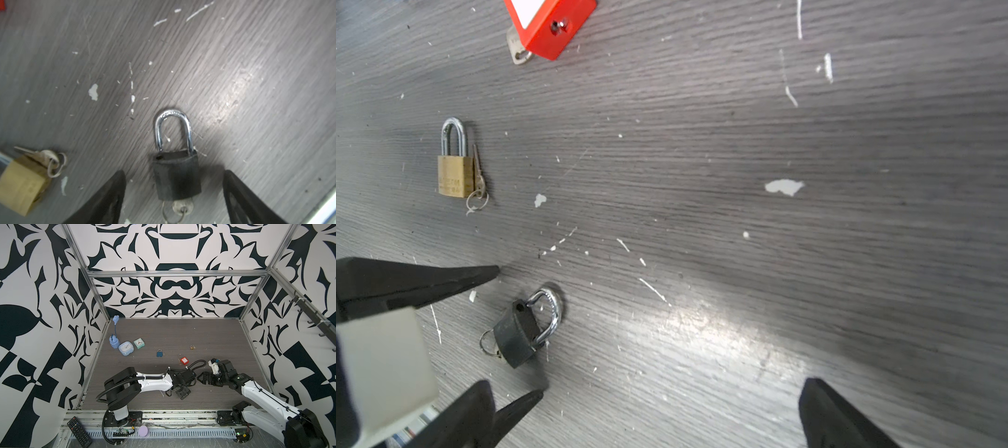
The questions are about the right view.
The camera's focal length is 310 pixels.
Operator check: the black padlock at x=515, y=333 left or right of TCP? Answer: Easy: left.
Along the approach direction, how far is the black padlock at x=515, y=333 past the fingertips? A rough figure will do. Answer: Looks like 8 centimeters.
